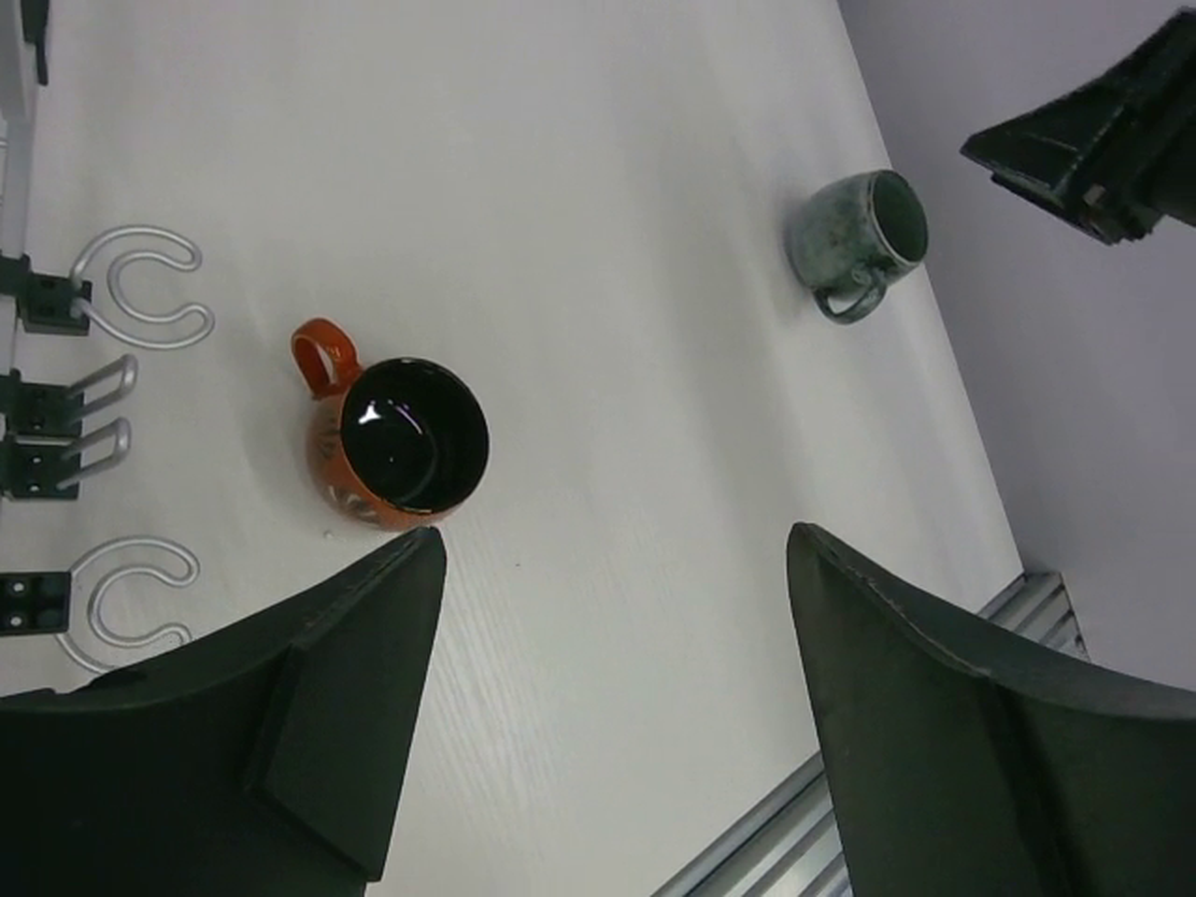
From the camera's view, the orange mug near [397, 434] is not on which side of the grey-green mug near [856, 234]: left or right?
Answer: right
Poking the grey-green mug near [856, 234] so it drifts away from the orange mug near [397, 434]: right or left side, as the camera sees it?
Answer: left
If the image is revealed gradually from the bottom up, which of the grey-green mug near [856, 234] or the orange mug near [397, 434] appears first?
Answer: the orange mug
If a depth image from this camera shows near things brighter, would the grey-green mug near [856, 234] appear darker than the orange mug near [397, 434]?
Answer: yes
